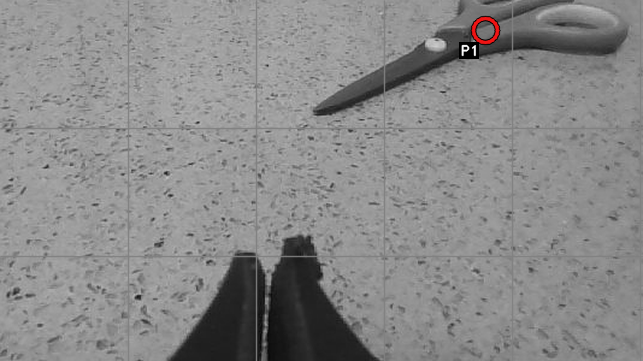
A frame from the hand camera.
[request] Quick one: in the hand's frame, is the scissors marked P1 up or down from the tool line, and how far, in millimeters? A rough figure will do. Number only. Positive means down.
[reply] -12
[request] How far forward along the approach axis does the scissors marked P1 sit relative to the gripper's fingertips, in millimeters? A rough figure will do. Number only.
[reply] 197
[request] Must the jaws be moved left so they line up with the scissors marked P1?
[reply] No.
